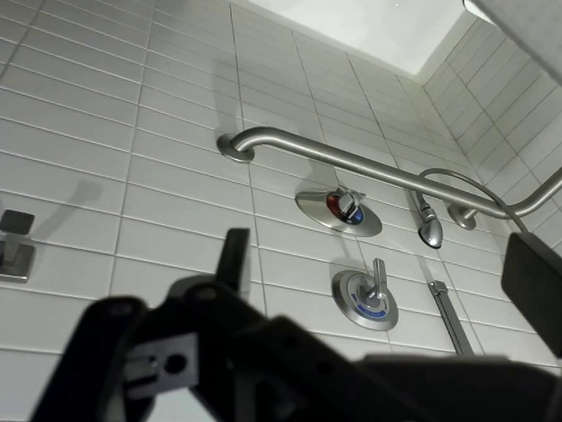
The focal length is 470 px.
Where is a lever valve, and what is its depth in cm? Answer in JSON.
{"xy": [365, 302], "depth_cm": 80.4}
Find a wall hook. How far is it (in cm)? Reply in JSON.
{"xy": [9, 257], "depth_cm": 56.5}
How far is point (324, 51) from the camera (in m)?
1.593
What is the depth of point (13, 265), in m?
0.567
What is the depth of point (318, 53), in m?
1.552
